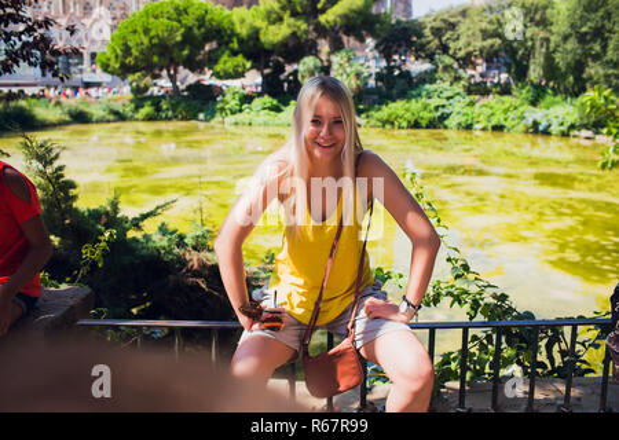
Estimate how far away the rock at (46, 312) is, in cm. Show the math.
Edges: (8, 332), (91, 291)
Physical span ≈ 36.0 cm
Apparent span = √((91 − 8)² + (332 − 291)²) = 93 px
Focal length ≈ 540 px
Distance = focal length × physical span ÷ apparent span = 540 × 36.0 ÷ 93 = 209.0 cm
